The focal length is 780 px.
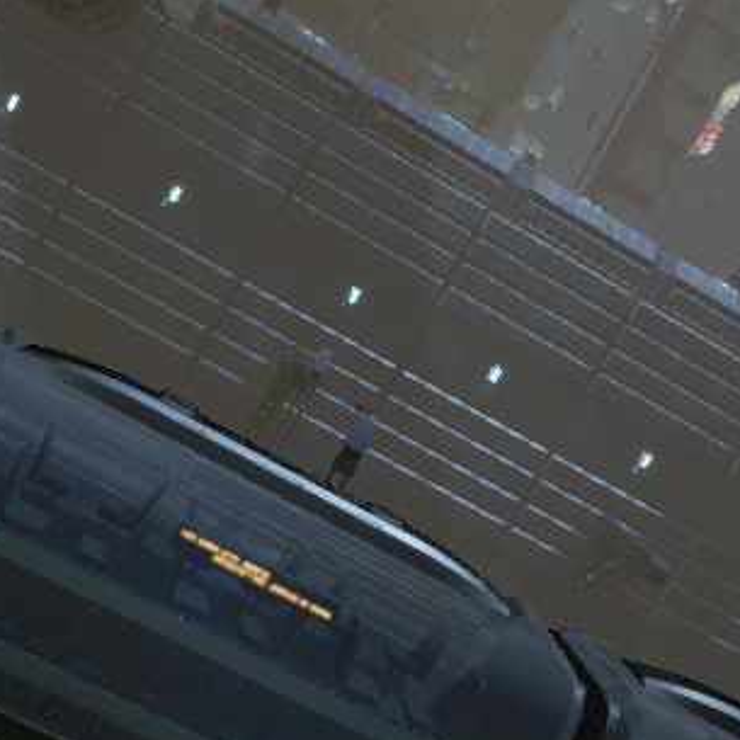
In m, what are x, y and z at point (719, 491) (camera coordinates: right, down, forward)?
(12.11, 4.00, 28.57)

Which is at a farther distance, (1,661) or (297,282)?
(297,282)

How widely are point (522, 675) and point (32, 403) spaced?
16924mm

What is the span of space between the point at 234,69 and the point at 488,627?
1989 cm

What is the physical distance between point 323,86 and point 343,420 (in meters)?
11.0

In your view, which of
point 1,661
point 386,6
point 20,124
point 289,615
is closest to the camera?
point 1,661

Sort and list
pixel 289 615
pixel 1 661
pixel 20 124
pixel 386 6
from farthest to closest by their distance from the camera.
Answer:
pixel 386 6
pixel 20 124
pixel 289 615
pixel 1 661

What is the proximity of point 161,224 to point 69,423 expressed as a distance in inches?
263

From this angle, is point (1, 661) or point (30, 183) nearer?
point (1, 661)

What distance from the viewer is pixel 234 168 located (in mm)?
23904

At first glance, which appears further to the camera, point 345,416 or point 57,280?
point 345,416

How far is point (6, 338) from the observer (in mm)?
24010

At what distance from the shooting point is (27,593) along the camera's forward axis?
33.8 feet

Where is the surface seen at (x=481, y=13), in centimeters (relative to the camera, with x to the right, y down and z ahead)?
(567, -1837, 3796)

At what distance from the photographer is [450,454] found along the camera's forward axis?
26644 mm

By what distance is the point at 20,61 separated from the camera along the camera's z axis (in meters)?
22.4

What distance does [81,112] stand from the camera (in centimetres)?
2310

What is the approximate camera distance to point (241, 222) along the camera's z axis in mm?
24454

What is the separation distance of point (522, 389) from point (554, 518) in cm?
457

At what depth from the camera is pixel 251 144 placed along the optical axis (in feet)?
78.3

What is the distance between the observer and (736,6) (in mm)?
39742

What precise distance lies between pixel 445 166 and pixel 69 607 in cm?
1903

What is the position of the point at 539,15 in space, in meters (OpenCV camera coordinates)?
(9.35, -19.73, 41.20)
